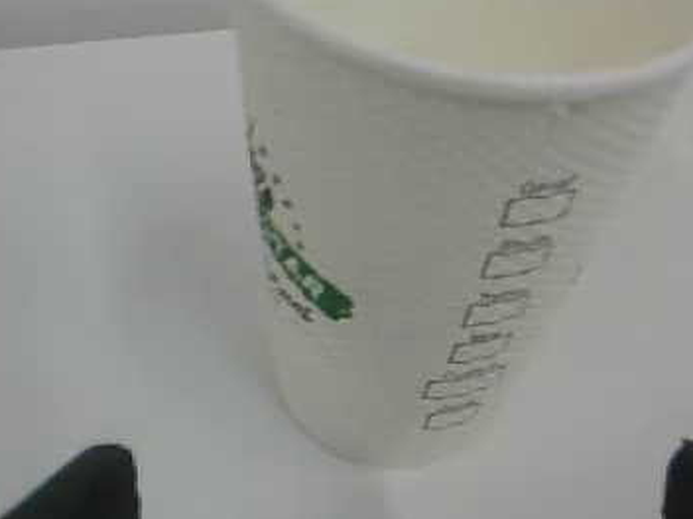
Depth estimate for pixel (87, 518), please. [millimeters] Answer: Roughly 99 mm
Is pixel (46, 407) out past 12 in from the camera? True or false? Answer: False
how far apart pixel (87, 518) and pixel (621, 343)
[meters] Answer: Roughly 0.184 m
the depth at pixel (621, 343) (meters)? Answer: Roughly 0.255 m
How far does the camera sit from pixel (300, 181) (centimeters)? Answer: Roughly 16.1 cm
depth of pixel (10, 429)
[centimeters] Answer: Roughly 22.2 cm
